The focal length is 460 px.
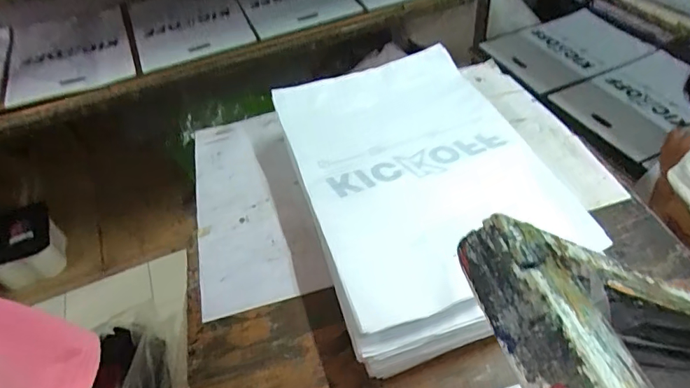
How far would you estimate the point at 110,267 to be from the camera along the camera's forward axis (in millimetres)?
1846

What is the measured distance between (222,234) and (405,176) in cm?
33.3

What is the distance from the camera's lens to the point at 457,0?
1678 millimetres

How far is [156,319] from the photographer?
157.6cm

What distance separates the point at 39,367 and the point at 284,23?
1515mm

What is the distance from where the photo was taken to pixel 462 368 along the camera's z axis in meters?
0.61

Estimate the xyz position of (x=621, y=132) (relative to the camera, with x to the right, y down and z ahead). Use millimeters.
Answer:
(899, -199, 1475)

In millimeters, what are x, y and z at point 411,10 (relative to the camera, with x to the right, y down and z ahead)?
(241, -669, 1668)

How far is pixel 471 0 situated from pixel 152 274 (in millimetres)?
1592

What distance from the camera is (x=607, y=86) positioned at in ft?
4.91

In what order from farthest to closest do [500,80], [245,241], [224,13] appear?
[224,13] → [500,80] → [245,241]

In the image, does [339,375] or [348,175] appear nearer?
[339,375]

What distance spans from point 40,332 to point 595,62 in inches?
73.97

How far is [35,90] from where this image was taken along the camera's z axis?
136.1 cm

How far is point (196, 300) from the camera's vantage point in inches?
28.37

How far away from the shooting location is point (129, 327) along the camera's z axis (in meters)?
1.48

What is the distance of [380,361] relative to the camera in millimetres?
577

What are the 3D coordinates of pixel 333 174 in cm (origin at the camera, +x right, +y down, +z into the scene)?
(-1.8, -3.1, 73.7)

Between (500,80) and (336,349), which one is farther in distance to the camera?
(500,80)

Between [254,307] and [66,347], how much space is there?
0.34 m

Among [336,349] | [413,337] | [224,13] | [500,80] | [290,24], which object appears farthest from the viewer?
[290,24]

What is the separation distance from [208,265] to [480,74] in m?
0.70

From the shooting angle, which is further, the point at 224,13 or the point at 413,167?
the point at 224,13
